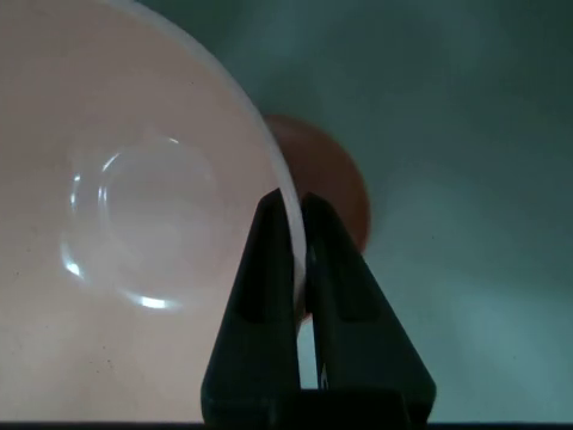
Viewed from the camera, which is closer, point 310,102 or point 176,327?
point 176,327

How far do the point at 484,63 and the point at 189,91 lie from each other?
0.26 meters

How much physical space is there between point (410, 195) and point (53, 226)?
19.6 cm

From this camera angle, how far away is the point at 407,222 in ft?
0.77

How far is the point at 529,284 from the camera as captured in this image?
0.21 metres

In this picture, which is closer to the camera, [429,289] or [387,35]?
[429,289]

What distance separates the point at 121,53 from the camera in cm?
12.3

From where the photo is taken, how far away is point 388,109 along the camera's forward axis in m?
0.29

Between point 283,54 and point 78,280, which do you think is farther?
point 283,54

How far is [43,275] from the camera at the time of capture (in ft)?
0.53

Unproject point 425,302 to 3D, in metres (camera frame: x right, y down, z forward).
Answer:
(0.073, 0.047, 0.210)

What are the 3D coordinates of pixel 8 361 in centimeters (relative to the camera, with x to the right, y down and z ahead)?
(-10.6, 5.6, 14.3)

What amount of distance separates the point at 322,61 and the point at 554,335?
9.50 inches

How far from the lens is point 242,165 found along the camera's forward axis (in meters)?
0.14

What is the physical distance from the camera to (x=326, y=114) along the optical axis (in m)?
0.29

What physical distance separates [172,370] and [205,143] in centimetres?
9.1

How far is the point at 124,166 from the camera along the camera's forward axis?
0.17 m
